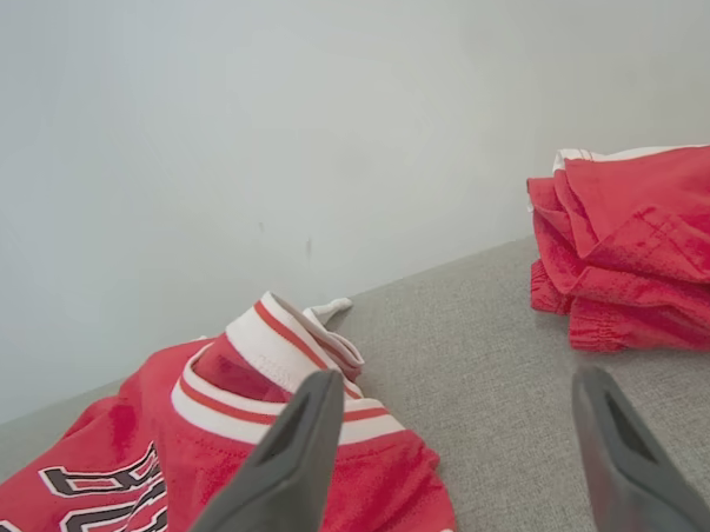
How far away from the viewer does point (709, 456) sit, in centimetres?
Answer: Point (709, 456) appears at a camera distance of 17.0 centimeters.
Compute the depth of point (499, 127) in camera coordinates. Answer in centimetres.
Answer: Measured from the camera, point (499, 127) is 50.8 centimeters away.
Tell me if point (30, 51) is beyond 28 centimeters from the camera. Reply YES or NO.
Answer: YES.
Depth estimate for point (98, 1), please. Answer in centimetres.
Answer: The camera is separated from point (98, 1) by 50.1 centimeters.
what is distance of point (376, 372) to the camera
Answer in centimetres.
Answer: The estimated depth of point (376, 372) from the camera is 29.9 centimeters.
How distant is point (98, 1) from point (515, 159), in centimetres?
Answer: In the real scene, point (515, 159) and point (98, 1) are separated by 35.2 centimeters, point to point.
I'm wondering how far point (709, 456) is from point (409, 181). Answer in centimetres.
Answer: In the real scene, point (409, 181) and point (709, 456) are separated by 39.5 centimeters, point to point.
